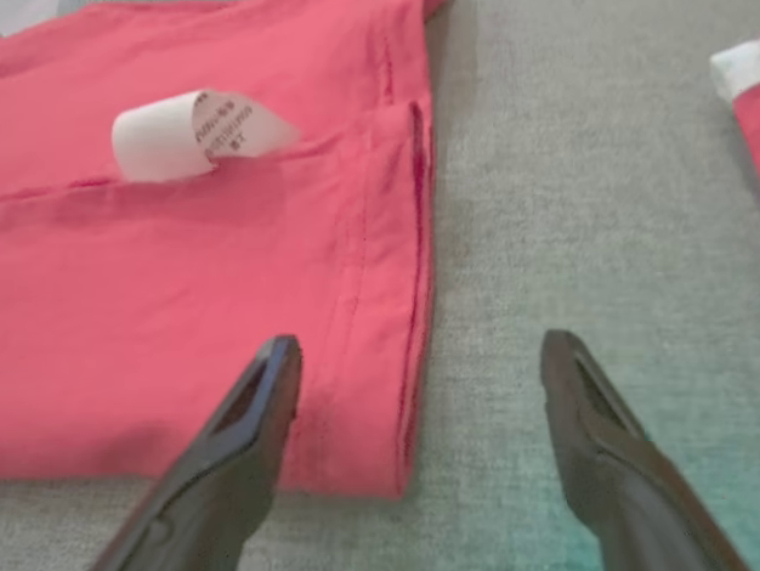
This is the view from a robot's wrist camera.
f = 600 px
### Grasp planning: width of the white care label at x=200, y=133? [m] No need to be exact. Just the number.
0.02

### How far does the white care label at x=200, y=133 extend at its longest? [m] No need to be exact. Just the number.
0.04

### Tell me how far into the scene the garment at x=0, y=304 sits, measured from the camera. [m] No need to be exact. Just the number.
0.15

